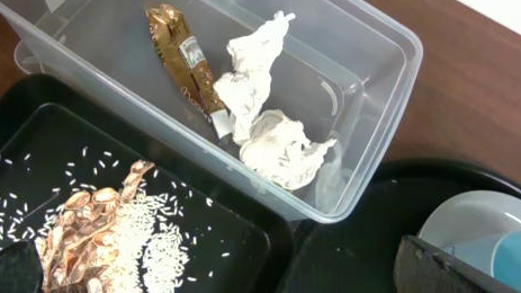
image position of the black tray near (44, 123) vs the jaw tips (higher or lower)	Higher.
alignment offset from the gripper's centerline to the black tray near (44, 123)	16.2 centimetres left, 7.1 centimetres down.
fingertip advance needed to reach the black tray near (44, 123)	23.1 centimetres.
